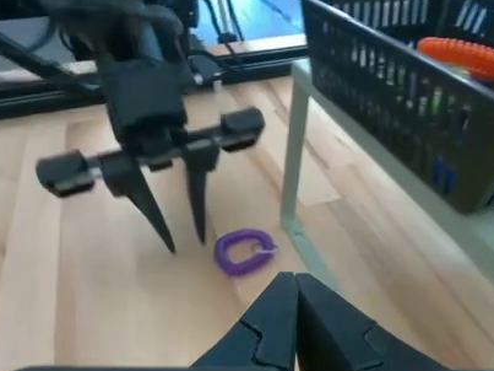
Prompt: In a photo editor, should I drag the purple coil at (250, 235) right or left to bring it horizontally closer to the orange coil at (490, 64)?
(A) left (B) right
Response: B

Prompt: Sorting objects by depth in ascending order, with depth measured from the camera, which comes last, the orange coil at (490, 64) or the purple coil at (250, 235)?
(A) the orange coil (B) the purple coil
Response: B

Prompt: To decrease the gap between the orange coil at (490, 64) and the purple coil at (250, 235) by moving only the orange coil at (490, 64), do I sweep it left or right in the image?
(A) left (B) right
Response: A

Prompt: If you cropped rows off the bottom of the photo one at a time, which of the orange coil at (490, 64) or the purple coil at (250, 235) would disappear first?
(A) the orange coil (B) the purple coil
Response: B

